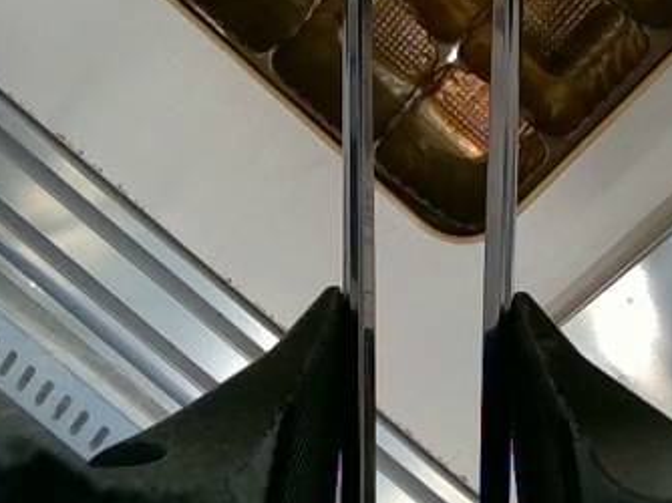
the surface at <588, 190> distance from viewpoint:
11.0 inches
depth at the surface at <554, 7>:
9.4 inches
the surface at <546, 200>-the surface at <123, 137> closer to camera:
the surface at <546, 200>
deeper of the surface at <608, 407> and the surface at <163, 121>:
the surface at <163, 121>
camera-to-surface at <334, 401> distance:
3.7 inches
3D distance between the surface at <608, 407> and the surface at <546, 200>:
8.1 inches
